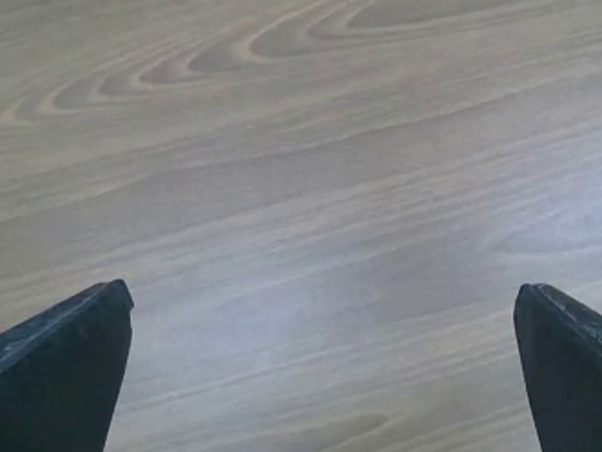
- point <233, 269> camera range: 37 cm
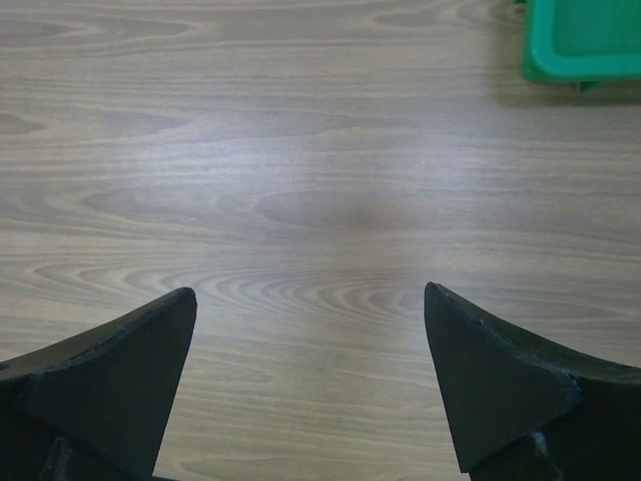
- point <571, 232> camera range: 28 cm
